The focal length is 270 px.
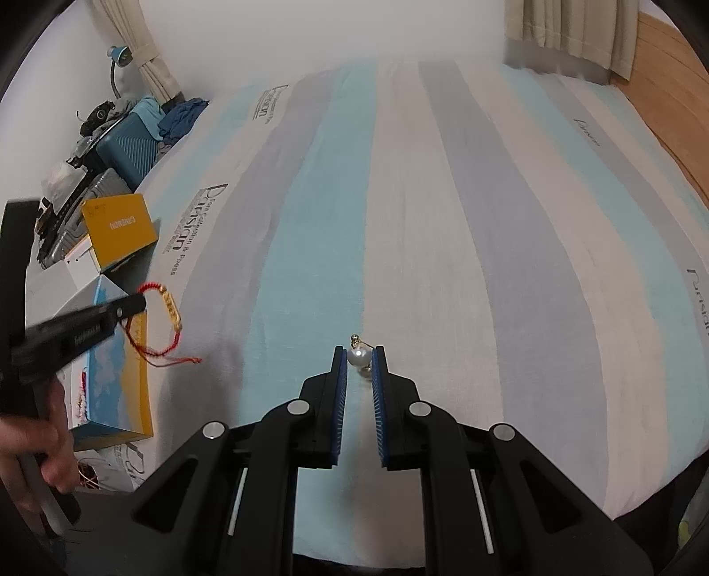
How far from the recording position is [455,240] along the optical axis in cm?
34.9

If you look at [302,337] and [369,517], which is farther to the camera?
[302,337]

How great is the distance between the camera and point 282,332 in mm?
314

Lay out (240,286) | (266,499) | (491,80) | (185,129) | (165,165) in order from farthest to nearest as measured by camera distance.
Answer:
(185,129) > (165,165) > (491,80) > (240,286) > (266,499)

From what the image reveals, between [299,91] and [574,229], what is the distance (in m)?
0.904

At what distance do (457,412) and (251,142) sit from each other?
0.773m

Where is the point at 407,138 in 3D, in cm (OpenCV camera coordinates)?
(9.4, -32.3, 51.7)

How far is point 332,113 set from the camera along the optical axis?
0.635 m

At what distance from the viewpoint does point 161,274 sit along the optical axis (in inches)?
15.99

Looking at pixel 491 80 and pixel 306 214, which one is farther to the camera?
pixel 491 80

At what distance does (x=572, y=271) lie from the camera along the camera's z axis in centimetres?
29.4

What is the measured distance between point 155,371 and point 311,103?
81.0 cm

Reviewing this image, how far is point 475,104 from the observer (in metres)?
0.572

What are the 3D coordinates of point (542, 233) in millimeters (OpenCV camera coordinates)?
(263, -81, 334)

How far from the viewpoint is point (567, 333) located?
0.256m

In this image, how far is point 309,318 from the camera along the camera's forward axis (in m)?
0.319

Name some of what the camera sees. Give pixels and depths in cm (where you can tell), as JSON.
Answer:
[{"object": "pearl earring", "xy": [358, 356], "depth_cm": 13.1}, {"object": "wooden floor", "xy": [673, 89]}]

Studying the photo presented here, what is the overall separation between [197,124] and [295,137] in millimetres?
610
